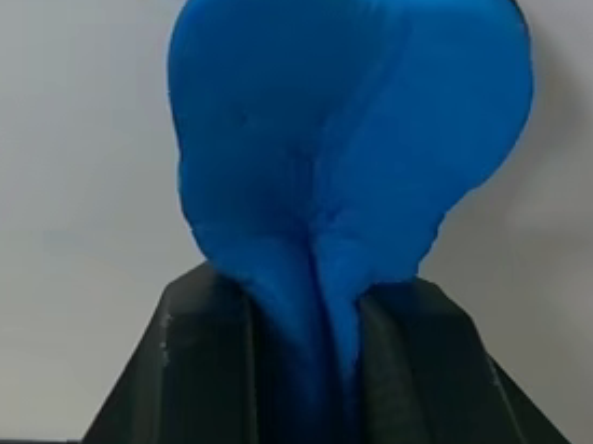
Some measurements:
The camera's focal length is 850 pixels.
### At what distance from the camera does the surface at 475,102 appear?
about 9 cm

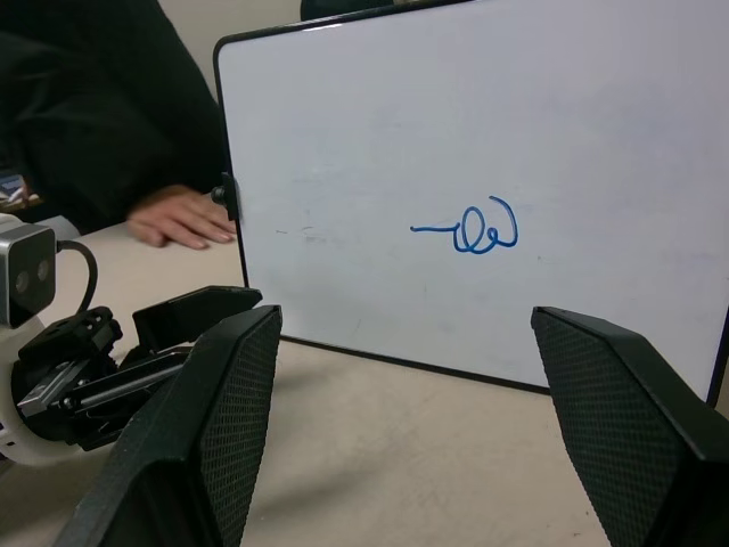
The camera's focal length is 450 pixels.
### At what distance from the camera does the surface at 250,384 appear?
about 8 cm

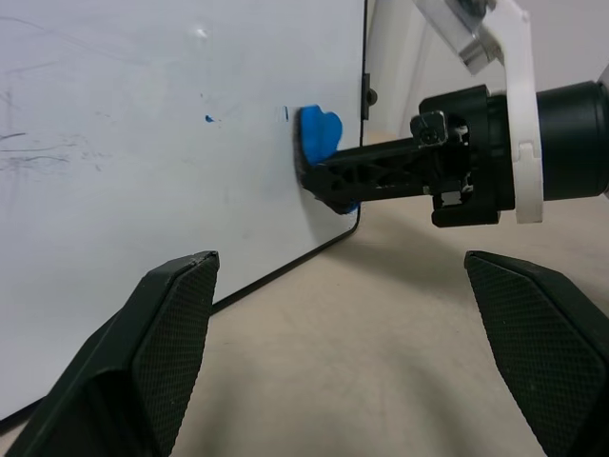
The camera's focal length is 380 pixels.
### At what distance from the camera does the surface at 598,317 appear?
about 6 cm

